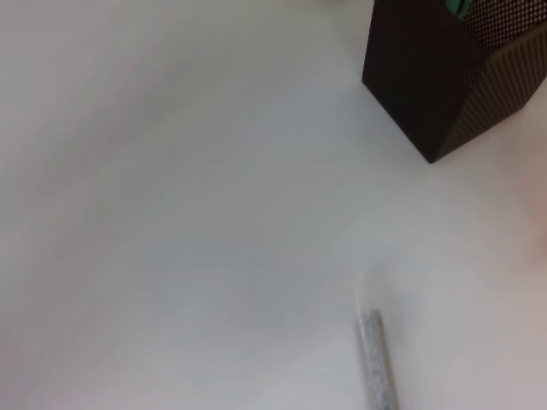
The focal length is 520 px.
Query: Could you estimate how far the pen holder at (444, 77) is from the camera? [m]
Result: 0.240 m.
Query: Guess how far the art knife at (376, 363) is from the lens. [m]
Result: 0.256 m.
Query: The spot at (342, 179) to the art knife at (376, 363), how far? [m]
Result: 0.104 m.
Query: How far off is the spot at (156, 142) from whoever took this picture? [m]
Result: 0.318 m.
Query: Between the spot at (342, 179) and the spot at (385, 374), which is at greater depth?
Result: The spot at (342, 179).
Query: Distance of the spot at (438, 208) from the lens? [m]
Result: 0.291 m.
Query: Report the depth value at the spot at (26, 162). [m]
Result: 0.319 m.
Query: How far away does the spot at (351, 232) sit from the point where this was shot? [m]
Result: 0.289 m.
